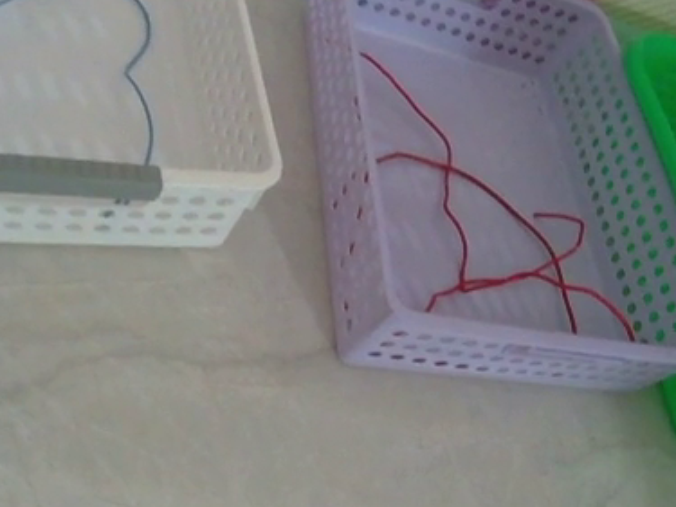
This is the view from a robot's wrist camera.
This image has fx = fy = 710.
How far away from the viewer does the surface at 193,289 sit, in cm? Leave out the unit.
40.4
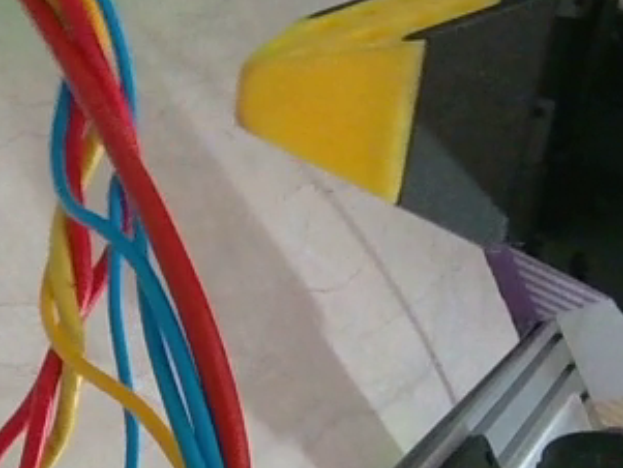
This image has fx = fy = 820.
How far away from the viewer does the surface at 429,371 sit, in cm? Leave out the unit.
56.9
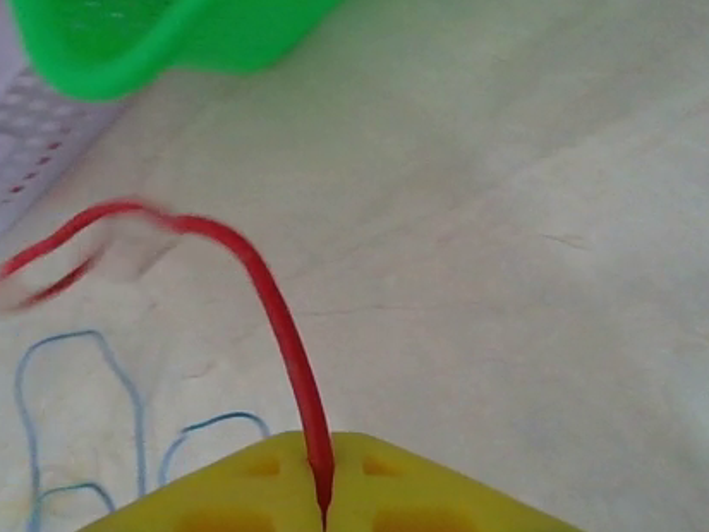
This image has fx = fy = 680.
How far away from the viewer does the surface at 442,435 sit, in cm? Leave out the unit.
27.2
